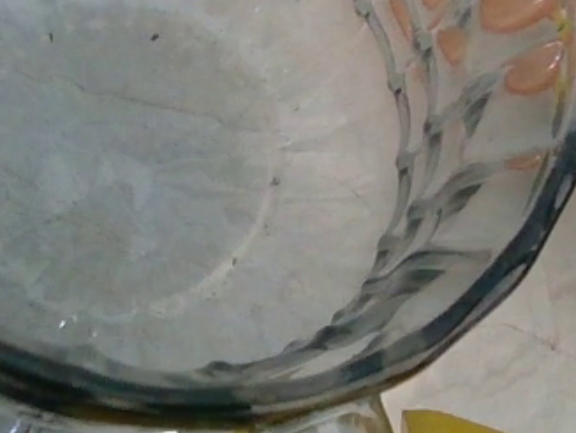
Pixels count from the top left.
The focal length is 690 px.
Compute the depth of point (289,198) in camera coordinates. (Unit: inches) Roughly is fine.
Approx. 8in.
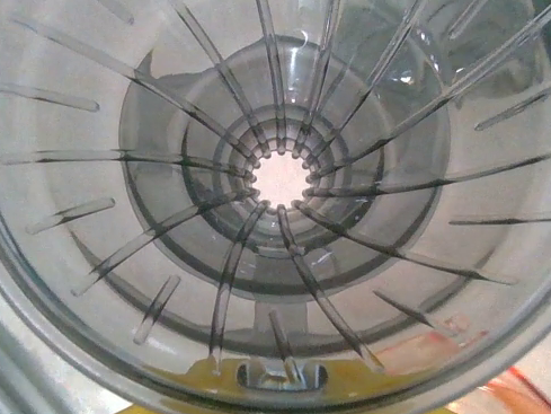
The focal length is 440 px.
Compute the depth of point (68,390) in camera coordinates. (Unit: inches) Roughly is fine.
Approx. 10in.
